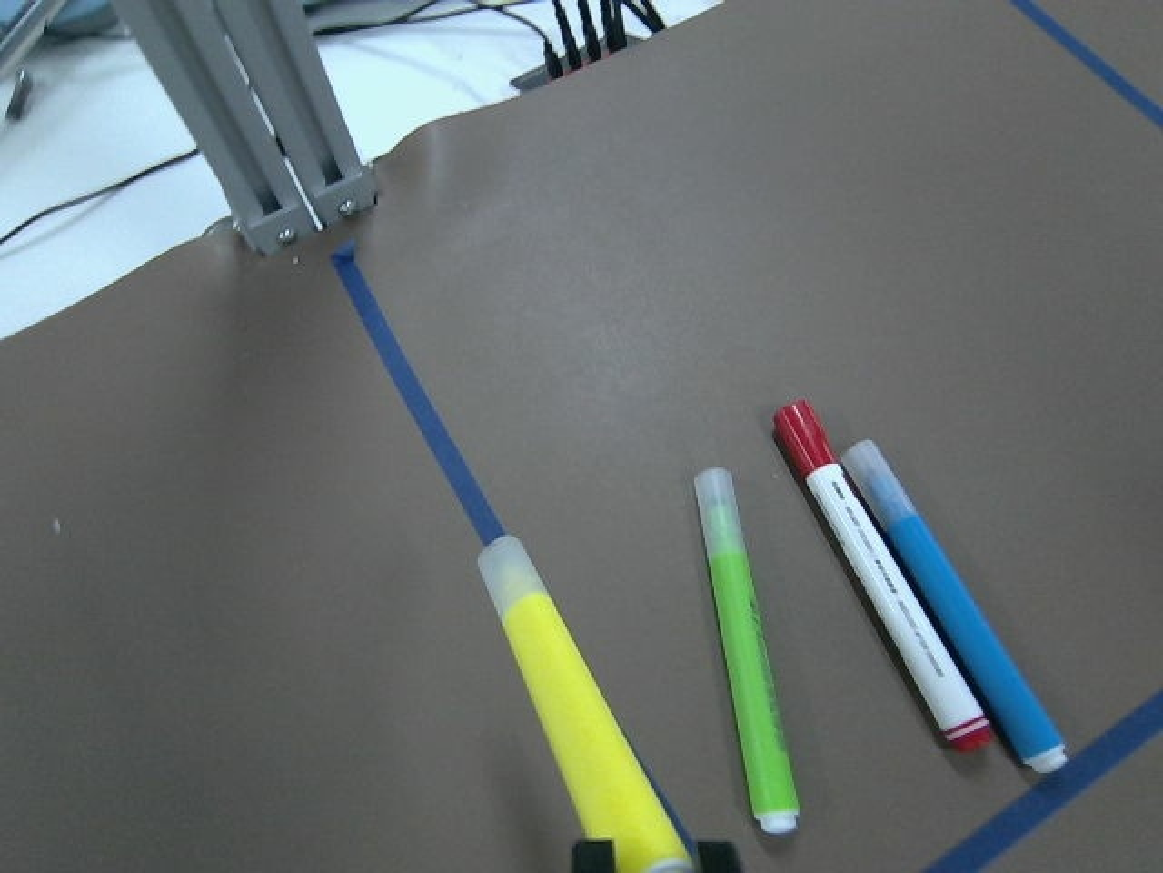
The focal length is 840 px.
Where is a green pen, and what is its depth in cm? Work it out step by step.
Pixel: (740, 626)
Edges: (707, 470), (780, 832)
Apparent size = √((780 − 707)² + (832 − 470)²) = 369 px
Physical size ≈ 13.6 cm
Distance = focal length × physical size / apparent size = 840 × 13.6 / 369 = 31.0 cm
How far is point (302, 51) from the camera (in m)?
0.34
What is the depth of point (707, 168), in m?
0.43
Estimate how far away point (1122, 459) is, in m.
0.35
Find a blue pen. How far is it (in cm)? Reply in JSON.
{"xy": [1020, 713], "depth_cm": 29.6}
